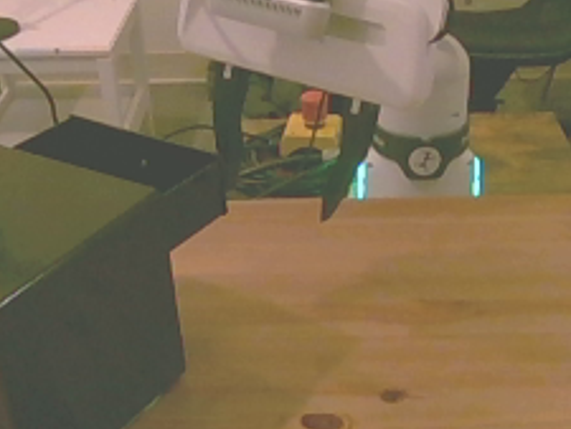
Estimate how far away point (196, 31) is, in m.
0.746
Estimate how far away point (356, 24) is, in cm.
68.1
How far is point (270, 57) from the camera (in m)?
0.719
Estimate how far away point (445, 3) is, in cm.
65.8
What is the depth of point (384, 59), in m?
0.675
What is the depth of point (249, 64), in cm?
73.0
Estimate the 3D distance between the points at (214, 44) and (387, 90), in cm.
14.4
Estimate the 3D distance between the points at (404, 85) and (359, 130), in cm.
5.4
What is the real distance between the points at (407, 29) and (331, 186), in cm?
12.9
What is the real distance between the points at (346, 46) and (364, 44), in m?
0.014
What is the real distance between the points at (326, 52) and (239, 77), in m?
0.080
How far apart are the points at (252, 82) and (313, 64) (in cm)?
7.2
